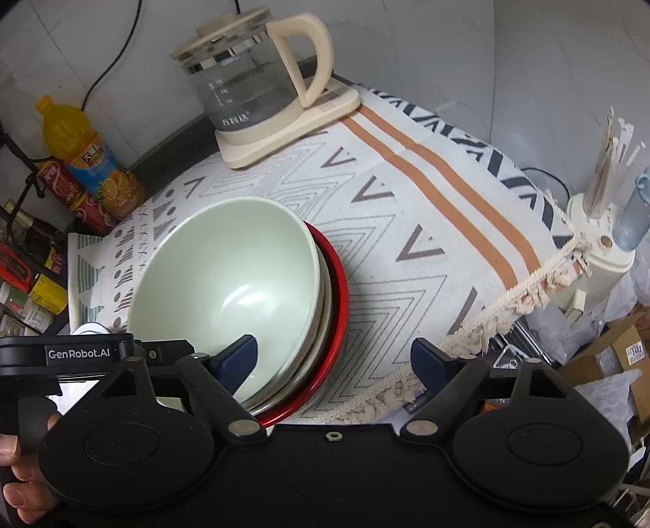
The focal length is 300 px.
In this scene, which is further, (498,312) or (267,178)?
(267,178)

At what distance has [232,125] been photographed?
366 millimetres

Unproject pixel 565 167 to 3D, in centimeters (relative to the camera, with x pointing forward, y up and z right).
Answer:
(68.6, 31.1, 71.0)

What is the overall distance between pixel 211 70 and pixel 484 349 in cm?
43.2

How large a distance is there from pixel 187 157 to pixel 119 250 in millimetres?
203

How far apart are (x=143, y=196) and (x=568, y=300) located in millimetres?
941

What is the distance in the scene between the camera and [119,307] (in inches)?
13.54

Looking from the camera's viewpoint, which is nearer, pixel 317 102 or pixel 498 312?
pixel 498 312

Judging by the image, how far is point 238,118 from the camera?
356 mm

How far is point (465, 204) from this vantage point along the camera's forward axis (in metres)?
0.28

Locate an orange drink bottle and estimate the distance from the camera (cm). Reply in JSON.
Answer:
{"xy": [89, 158], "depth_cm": 34.0}

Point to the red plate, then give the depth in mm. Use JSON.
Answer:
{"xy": [337, 309], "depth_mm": 166}

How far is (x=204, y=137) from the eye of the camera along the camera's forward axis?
480 millimetres

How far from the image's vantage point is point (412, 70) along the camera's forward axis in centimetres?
61.1

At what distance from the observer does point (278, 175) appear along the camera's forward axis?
0.38 metres

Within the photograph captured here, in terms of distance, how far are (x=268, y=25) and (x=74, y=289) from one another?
47.6 cm

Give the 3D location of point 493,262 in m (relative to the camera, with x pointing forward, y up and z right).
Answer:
(0.247, 0.006, 0.145)

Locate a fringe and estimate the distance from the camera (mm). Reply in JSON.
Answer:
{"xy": [499, 310], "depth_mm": 237}

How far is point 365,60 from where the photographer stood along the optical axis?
546mm

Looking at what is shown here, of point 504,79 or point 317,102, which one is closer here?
point 317,102
